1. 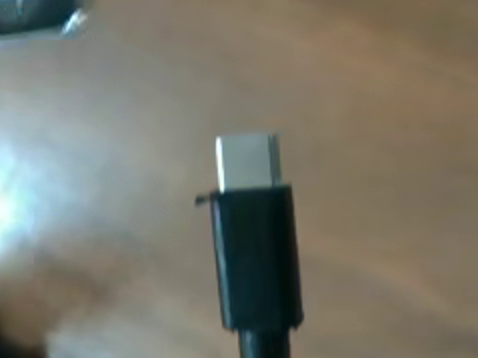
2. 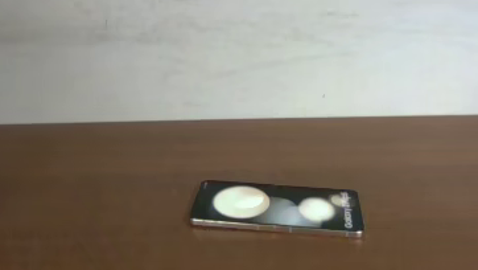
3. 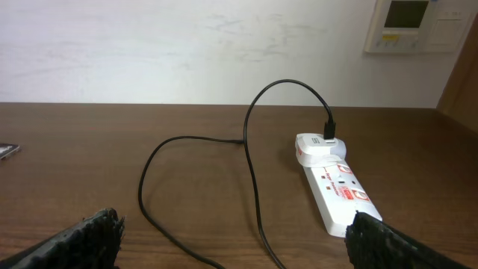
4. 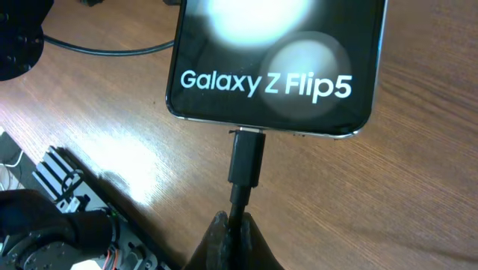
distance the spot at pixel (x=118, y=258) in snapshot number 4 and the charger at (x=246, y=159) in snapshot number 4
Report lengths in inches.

12.7

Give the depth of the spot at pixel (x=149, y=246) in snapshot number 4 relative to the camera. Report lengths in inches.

12.7

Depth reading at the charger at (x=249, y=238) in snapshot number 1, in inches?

3.5

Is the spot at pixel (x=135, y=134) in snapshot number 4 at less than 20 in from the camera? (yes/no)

Yes.

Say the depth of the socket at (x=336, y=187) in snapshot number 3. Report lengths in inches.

12.9

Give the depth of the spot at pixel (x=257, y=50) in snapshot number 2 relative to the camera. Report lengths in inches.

23.7

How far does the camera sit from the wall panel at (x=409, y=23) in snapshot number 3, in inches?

20.9

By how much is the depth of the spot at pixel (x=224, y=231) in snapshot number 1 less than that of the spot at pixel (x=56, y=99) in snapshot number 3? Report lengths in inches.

20.8

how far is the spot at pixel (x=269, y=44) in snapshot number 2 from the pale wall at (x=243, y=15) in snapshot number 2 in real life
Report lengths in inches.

2.0

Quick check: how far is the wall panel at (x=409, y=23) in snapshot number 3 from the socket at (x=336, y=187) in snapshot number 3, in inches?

17.7

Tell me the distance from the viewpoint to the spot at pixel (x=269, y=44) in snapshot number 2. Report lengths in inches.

23.6

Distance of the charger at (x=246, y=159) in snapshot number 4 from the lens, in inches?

3.5

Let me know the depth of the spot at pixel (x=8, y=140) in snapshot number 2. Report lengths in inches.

23.3

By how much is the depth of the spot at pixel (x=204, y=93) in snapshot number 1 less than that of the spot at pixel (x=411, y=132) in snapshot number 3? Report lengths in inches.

6.1

